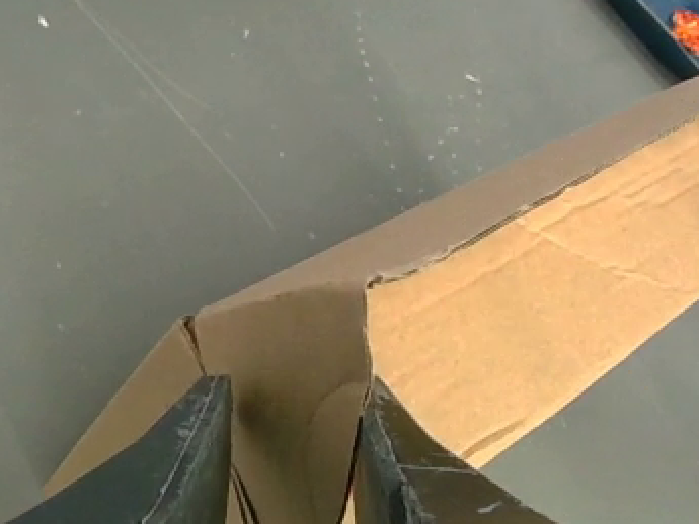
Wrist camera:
ok so the surface at x=221, y=310 and the surface at x=625, y=39, which one is further away from the camera in this shot the surface at x=625, y=39
Checking: how far is the surface at x=400, y=154 from the surface at x=497, y=217? In millimeters, please. Roughly is fine. approximately 280 millimeters
The surface at x=663, y=39 from the surface at x=625, y=39, distance? In millimeters, please. Roughly is fine. approximately 28 millimeters
Give the depth of the surface at x=278, y=407 relative to the camera. In millimeters, please. Roughly is fine. approximately 149 millimeters
Under 400 millimeters from the camera, the surface at x=497, y=217? Return a boolean. true
How far is the surface at x=221, y=310 from the surface at x=248, y=332? In millimeters, please. Roughly is fine. approximately 9 millimeters
Of the surface at x=663, y=39 and the surface at x=248, y=332, is the latter farther from the camera? Return a boolean. false
What's the z-distance of the surface at x=400, y=154 from the camera? In millimeters, please. Roughly is fine. approximately 468 millimeters
